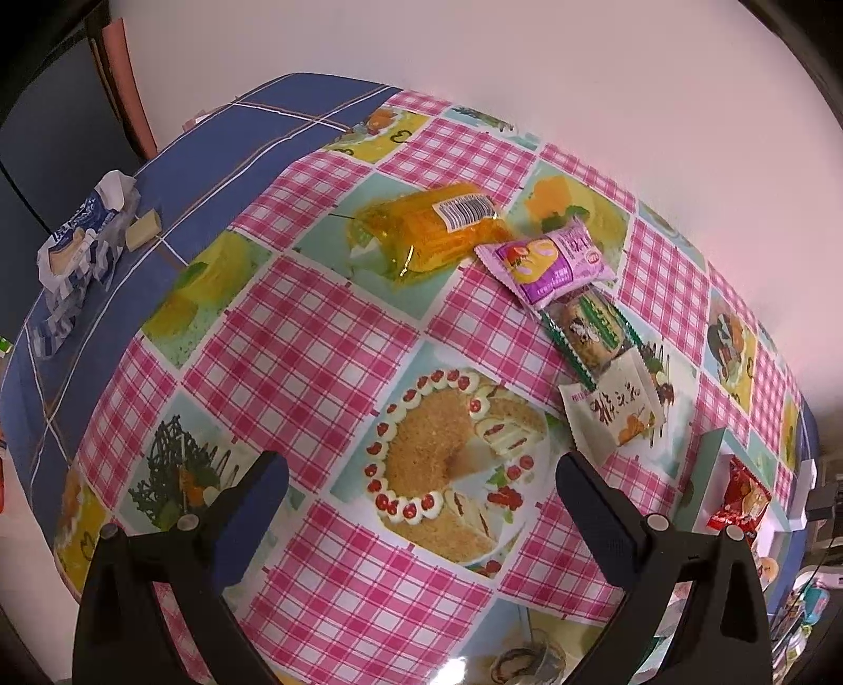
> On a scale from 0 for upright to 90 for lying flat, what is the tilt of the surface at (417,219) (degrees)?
78°
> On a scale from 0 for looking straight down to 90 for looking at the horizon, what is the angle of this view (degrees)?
24°
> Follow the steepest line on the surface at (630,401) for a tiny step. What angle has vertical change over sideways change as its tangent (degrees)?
3°
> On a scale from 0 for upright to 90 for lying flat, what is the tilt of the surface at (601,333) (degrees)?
84°
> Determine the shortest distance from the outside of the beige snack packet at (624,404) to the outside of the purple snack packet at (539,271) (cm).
4.7 cm
